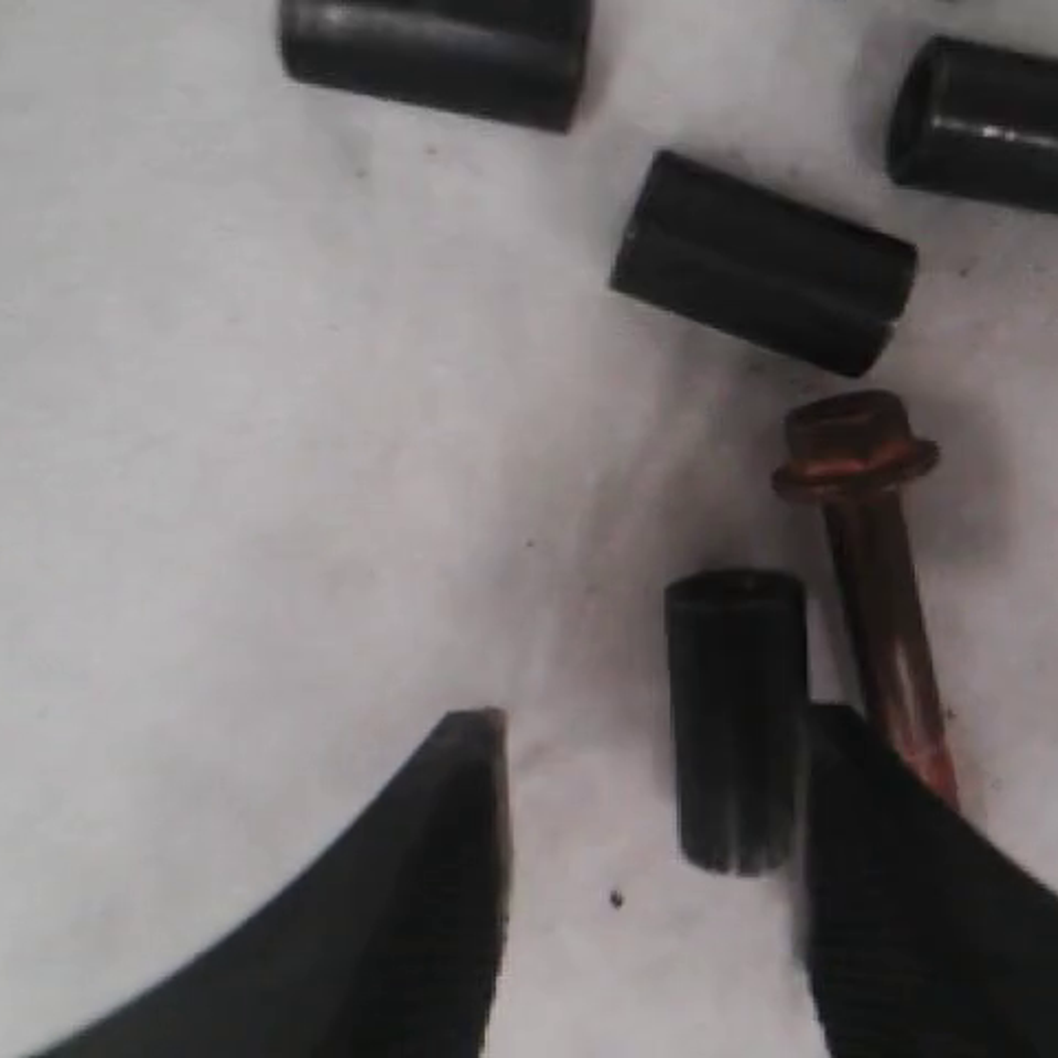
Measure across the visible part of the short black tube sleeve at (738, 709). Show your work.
Actual span: about 3.7 cm
Edge pixels: (733, 568), (746, 875)
Span in pixels = sqrt((746 - 733)^2 + (875 - 568)^2) = 307 px
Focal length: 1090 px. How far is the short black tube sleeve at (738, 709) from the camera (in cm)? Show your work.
Distance = focal length * actual span / span in pixels = 1090 * 3.7 / 307 = 13.1 cm
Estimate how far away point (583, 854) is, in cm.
14.6
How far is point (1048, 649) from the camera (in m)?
0.146
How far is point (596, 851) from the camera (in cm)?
14.6
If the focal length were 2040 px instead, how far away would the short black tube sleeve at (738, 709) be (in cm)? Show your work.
Distance = focal length * actual span / span in pixels = 2040 * 3.7 / 307 = 24.6 cm
